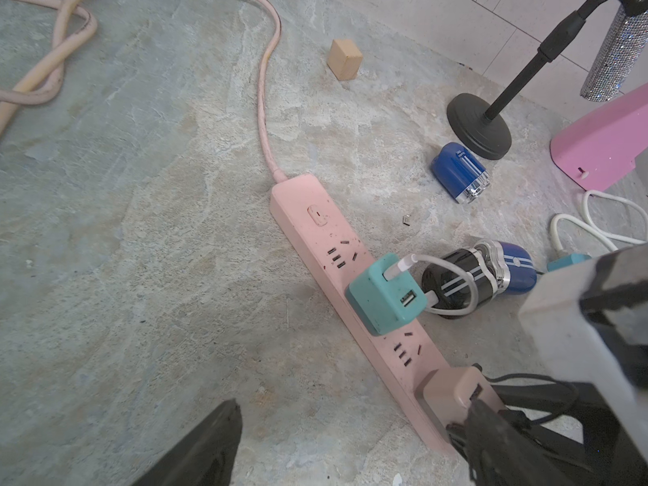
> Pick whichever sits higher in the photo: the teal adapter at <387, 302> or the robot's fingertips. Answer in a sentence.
In the photo, the teal adapter at <387, 302> appears higher than the robot's fingertips.
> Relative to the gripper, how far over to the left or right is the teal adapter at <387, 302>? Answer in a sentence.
I'd say 2 cm right.
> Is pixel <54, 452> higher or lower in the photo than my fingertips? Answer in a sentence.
Pixel <54, 452> is lower in the photo.
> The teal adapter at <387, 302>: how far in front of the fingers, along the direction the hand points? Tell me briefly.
9 cm or so.
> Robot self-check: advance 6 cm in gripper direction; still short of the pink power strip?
Yes.
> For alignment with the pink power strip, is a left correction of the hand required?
No.
